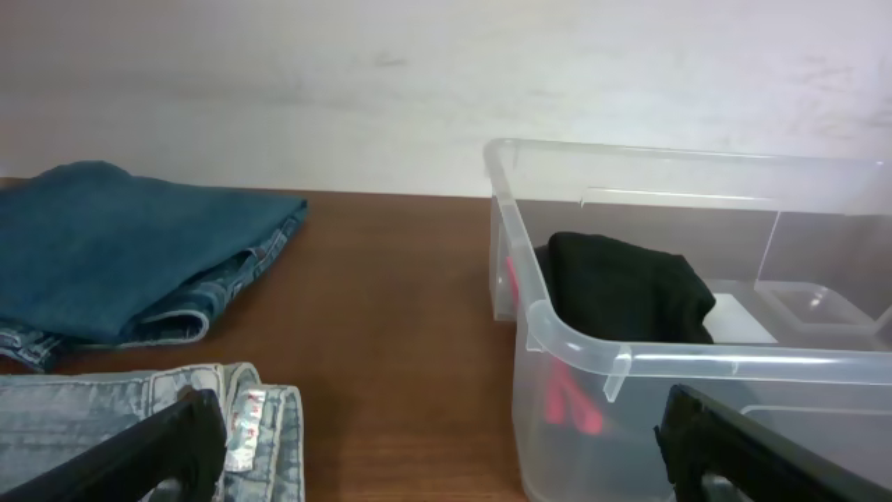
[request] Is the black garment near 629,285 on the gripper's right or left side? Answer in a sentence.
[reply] For the black garment near 629,285, it's right.
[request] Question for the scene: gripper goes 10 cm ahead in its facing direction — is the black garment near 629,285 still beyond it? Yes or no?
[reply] Yes
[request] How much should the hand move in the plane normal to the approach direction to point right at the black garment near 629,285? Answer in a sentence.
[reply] You'd move 14.1 cm right and 10.6 cm down.
